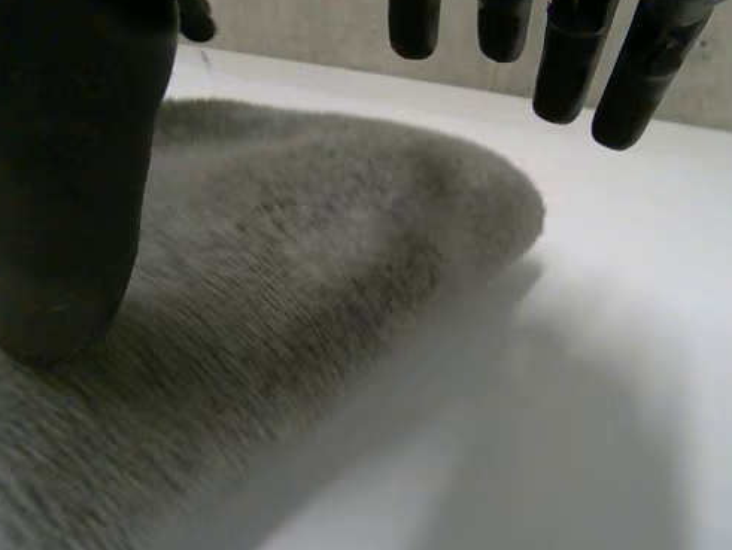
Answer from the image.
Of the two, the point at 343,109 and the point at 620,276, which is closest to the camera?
point at 620,276
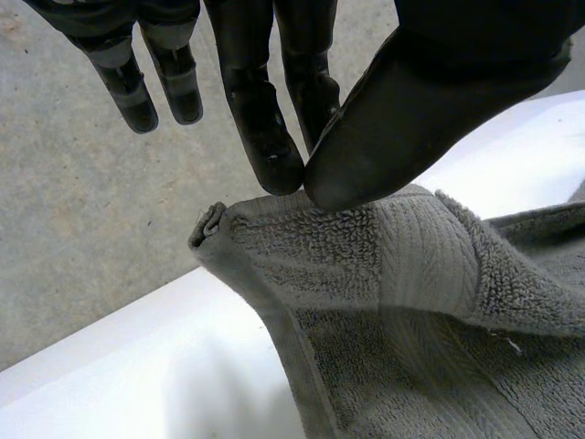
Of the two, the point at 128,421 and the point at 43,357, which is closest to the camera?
point at 128,421
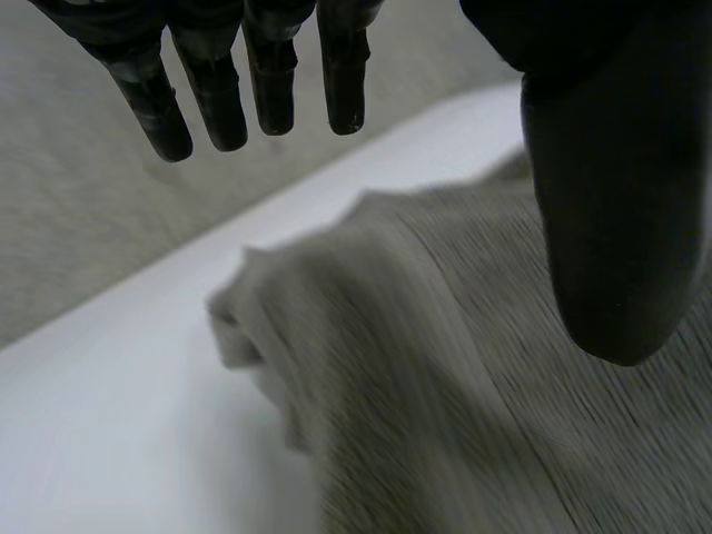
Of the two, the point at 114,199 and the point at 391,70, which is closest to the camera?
point at 114,199
